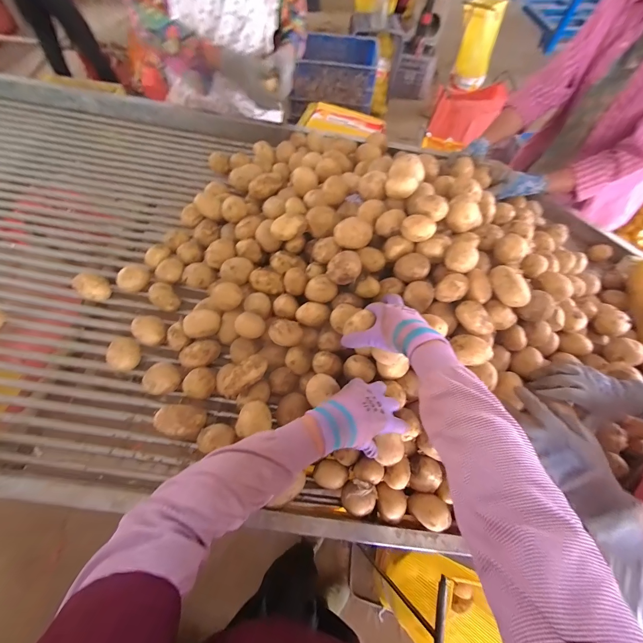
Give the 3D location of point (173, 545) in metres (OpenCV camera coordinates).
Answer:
(-0.136, 0.205, 0.267)

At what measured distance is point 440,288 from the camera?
0.527 m

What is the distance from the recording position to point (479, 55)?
1.931 metres

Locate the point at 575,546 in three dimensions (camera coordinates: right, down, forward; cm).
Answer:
(18.7, 16.7, 21.6)

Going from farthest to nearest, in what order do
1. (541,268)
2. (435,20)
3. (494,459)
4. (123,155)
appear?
(435,20) > (123,155) > (541,268) > (494,459)

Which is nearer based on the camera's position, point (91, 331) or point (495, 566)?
point (495, 566)

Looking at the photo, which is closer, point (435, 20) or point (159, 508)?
point (159, 508)

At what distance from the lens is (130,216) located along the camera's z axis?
30.04 inches

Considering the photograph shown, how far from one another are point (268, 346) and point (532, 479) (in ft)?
1.489

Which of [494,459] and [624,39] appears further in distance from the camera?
[624,39]

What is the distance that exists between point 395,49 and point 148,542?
8.834 ft

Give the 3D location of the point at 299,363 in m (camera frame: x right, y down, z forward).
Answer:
(-0.040, 0.077, 0.543)

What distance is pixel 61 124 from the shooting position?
0.957 meters

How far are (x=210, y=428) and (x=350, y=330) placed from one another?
0.299 metres

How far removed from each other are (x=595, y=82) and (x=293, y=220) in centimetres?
82.9

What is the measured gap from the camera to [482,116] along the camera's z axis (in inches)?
51.59

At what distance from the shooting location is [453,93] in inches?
50.64

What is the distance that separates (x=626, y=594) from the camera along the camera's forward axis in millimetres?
356

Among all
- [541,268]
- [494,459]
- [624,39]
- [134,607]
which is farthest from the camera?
[624,39]

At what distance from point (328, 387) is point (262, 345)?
0.173 meters

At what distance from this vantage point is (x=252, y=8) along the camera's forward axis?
73.9 centimetres

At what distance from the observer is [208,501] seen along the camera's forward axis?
0.306m

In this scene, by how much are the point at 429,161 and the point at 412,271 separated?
13.09 inches
